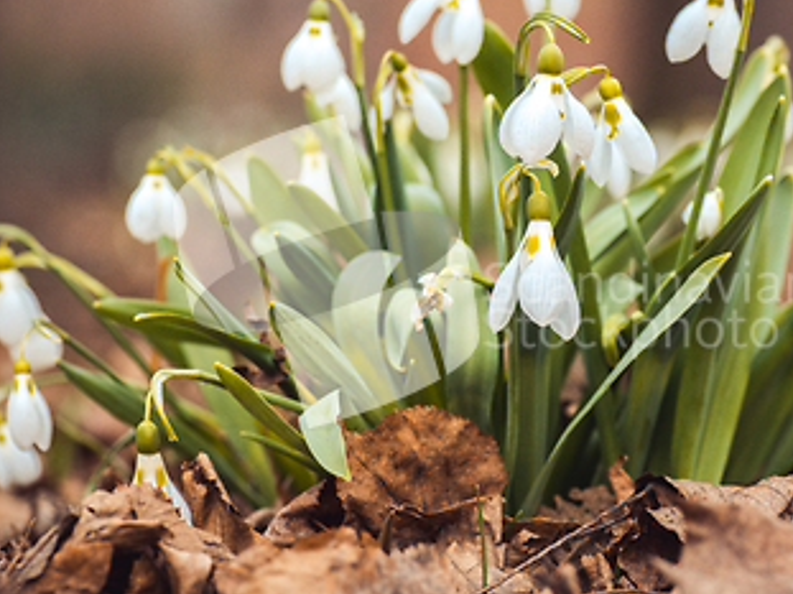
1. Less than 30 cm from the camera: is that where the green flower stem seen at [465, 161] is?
yes
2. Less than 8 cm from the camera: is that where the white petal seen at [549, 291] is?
no
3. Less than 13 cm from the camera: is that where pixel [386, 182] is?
no
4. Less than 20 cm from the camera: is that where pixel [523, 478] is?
no
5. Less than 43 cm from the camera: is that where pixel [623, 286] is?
yes
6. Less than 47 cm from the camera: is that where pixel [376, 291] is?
yes
